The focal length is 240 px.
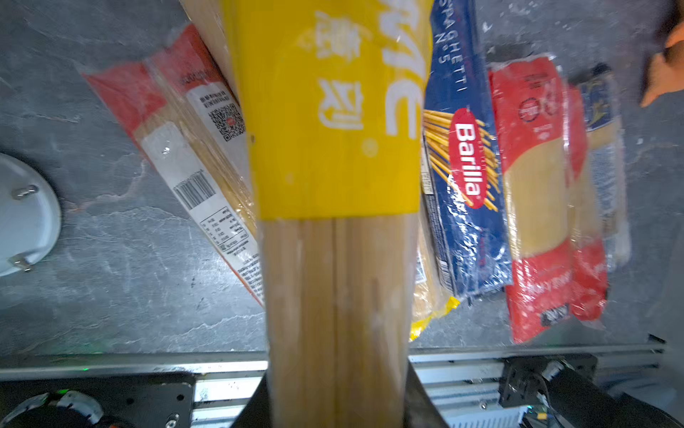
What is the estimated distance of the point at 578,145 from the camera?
0.26 meters

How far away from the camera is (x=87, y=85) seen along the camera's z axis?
187 millimetres

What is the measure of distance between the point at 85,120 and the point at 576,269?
1.749 ft

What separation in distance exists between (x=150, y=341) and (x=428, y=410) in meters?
0.27

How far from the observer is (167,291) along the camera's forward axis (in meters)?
0.22

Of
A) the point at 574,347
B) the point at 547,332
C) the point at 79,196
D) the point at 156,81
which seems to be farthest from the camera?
the point at 574,347

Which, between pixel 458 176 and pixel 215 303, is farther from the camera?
pixel 215 303

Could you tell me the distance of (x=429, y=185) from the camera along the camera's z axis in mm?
227

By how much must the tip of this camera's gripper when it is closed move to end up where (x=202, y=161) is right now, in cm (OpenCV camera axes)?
(-10.7, -8.2, 9.0)

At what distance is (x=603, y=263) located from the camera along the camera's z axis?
30.5 cm

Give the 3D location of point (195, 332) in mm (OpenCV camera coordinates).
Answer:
(-142, 118, 233)

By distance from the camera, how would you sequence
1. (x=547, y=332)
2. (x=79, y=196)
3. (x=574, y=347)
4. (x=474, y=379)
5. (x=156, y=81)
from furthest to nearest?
(x=574, y=347) > (x=547, y=332) > (x=474, y=379) > (x=79, y=196) > (x=156, y=81)

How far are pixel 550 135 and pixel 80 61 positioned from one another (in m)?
0.42

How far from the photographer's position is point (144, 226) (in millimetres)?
209

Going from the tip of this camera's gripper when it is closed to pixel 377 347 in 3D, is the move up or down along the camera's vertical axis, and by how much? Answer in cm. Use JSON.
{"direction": "up", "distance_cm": 1.9}

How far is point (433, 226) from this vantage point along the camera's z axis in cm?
24.1

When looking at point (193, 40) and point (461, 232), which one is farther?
point (461, 232)

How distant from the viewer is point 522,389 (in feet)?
1.17

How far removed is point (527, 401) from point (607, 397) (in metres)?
0.09

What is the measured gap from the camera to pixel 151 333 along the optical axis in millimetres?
222

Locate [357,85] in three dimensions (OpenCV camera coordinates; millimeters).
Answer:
(3, -23, 51)

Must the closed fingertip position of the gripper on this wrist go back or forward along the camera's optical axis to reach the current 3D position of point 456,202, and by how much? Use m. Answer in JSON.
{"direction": "forward", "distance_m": 0.125}

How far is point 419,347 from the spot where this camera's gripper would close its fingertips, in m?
0.27

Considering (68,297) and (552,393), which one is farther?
(552,393)

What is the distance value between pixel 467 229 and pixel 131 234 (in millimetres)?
301

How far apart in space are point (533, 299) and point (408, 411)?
29.1 centimetres

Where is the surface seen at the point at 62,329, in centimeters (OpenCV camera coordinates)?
(-23.7, 10.0, 20.3)
